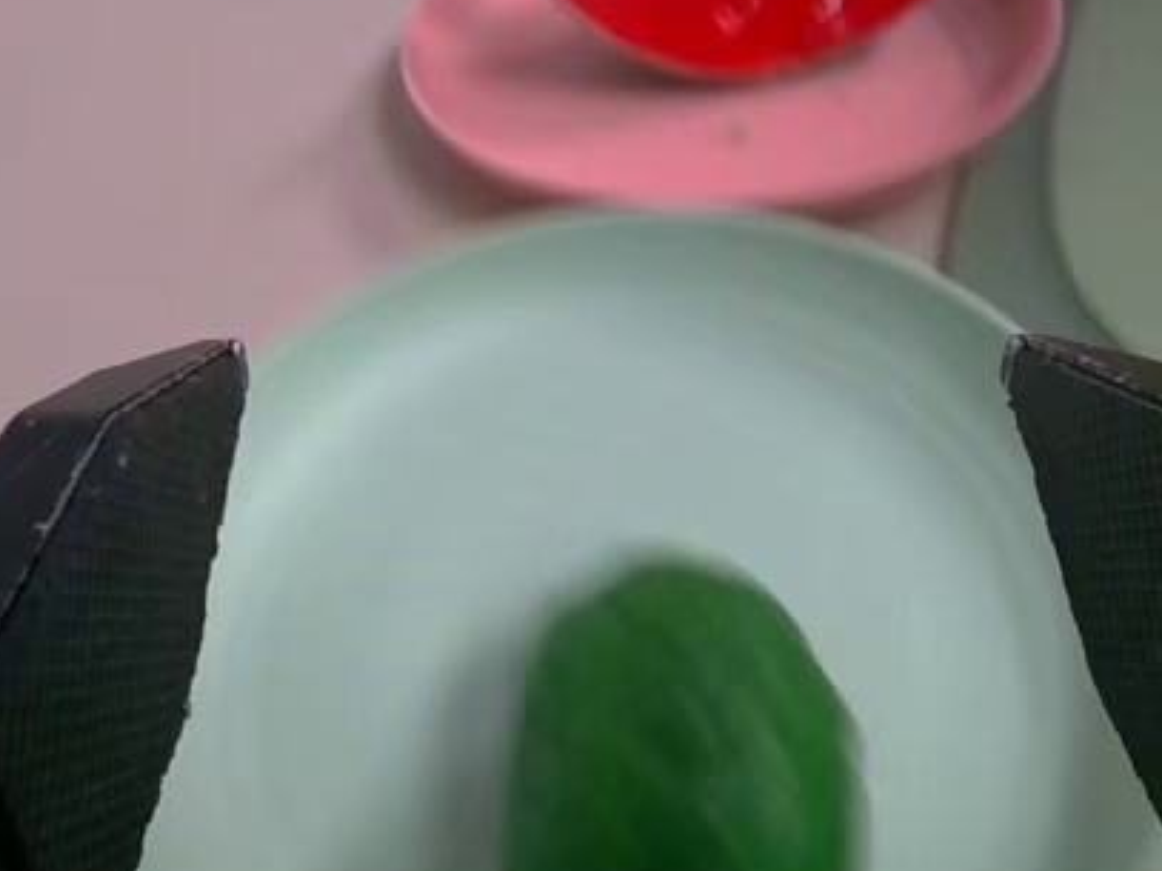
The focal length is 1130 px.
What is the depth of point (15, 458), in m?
0.072
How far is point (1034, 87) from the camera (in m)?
0.285
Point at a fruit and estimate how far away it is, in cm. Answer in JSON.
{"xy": [680, 795], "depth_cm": 14.3}
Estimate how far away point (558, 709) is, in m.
0.159
